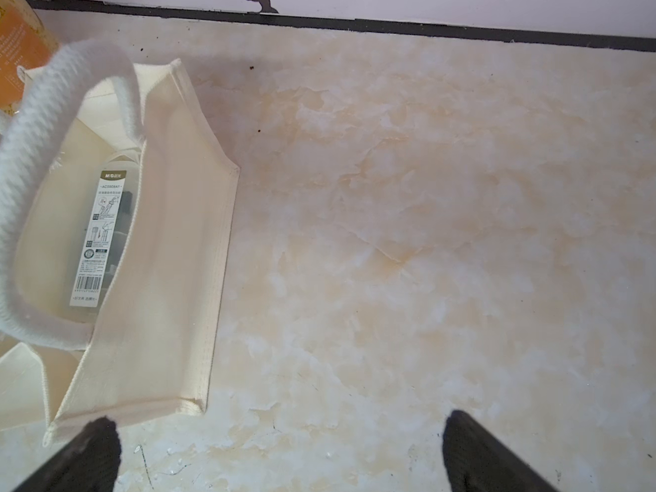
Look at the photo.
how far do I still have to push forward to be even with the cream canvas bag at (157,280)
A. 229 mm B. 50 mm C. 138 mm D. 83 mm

C. 138 mm

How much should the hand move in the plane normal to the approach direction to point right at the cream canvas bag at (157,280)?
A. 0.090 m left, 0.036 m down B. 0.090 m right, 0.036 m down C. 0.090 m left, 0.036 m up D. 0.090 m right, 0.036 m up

A. 0.090 m left, 0.036 m down

